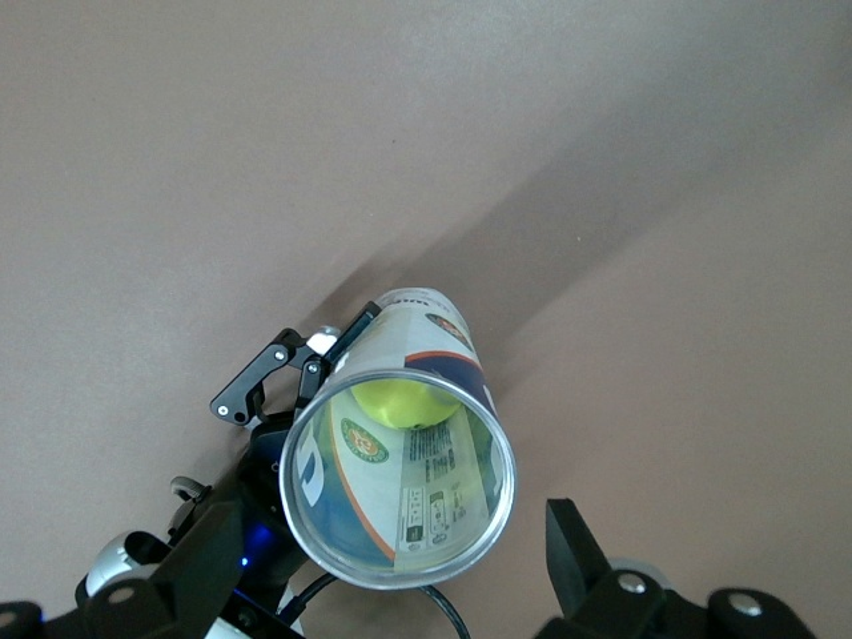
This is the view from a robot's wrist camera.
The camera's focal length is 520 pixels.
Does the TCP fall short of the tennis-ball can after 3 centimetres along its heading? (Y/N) Y
